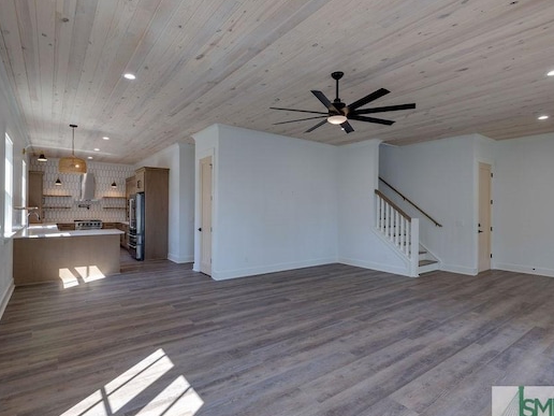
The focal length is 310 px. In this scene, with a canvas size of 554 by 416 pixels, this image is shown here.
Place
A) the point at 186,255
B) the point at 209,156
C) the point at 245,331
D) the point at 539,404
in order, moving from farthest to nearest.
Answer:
the point at 186,255 → the point at 209,156 → the point at 245,331 → the point at 539,404

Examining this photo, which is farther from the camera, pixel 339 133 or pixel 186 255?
pixel 186 255

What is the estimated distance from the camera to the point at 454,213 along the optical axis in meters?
6.89

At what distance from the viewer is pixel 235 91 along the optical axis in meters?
4.08

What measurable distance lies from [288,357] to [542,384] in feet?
6.70

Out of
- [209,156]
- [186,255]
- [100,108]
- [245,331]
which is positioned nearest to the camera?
[245,331]

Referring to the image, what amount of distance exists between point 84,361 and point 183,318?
1.23 metres

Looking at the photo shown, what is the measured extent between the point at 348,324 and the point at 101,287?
13.4ft

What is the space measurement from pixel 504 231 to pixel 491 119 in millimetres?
3000

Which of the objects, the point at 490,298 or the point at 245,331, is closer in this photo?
the point at 245,331

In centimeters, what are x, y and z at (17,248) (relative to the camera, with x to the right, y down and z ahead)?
(-455, 72, 521)

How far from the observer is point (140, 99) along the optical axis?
431 cm

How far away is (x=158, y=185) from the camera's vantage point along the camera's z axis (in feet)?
25.9

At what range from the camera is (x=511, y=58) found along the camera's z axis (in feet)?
10.6

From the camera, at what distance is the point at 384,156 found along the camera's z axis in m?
8.39

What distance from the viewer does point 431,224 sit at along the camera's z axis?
7.33m

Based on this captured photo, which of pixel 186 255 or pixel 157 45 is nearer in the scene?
pixel 157 45

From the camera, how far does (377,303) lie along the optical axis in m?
4.54

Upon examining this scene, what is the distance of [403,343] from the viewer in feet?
10.6

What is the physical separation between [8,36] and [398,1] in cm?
340

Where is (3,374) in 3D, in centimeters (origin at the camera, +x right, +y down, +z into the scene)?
(-225, 137, 245)

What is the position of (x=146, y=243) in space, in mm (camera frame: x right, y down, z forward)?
(-3331, 900, 7693)

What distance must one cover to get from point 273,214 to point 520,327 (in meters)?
4.28
